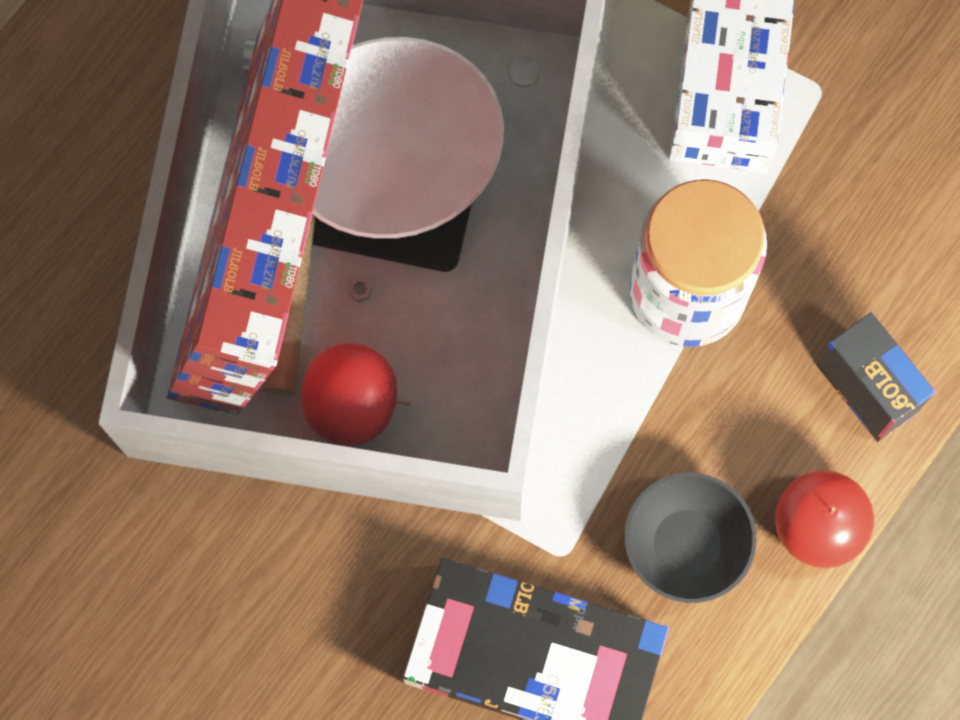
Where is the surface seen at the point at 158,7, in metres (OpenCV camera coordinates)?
(-0.255, -0.280, 1.699)

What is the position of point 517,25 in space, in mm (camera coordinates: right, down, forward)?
(30, -263, 1684)

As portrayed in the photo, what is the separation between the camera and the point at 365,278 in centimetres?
164.0

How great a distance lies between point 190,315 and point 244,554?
195 mm

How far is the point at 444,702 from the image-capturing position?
156.6cm

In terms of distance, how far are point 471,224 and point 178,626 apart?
377 mm

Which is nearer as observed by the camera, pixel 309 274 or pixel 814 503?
pixel 814 503

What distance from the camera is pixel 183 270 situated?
1.643m

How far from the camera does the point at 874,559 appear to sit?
2481 millimetres

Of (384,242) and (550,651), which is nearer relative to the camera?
(550,651)

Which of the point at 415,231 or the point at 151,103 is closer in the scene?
the point at 415,231

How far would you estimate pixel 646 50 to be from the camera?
1686mm

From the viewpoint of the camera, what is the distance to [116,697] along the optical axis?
1569mm

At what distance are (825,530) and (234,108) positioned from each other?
562 mm

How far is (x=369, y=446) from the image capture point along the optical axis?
160.9 cm

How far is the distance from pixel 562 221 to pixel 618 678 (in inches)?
12.95

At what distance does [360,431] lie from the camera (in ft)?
5.100
